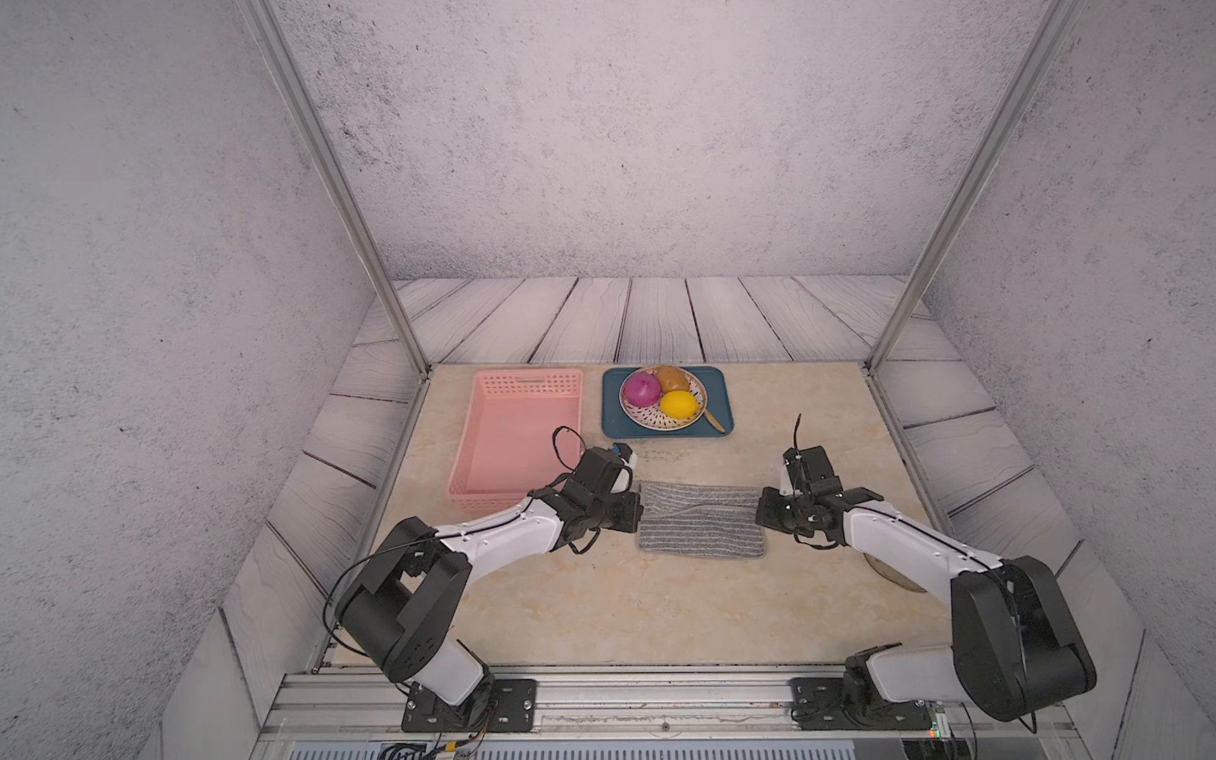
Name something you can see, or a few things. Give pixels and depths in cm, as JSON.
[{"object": "brown potato", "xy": [671, 377], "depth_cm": 114.4}, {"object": "yellow lemon", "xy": [681, 404], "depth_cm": 109.5}, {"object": "wooden spoon", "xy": [708, 415], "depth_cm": 112.7}, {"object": "purple onion", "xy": [641, 388], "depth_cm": 109.5}, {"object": "speckled white plate", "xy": [664, 398], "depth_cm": 111.1}, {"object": "teal rectangular tray", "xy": [716, 380], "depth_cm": 118.7}]
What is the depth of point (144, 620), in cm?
54.6
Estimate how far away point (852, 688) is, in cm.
66.4
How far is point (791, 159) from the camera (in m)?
0.888
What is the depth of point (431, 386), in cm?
121.4
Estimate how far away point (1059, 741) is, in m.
0.714
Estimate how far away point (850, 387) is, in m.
1.207
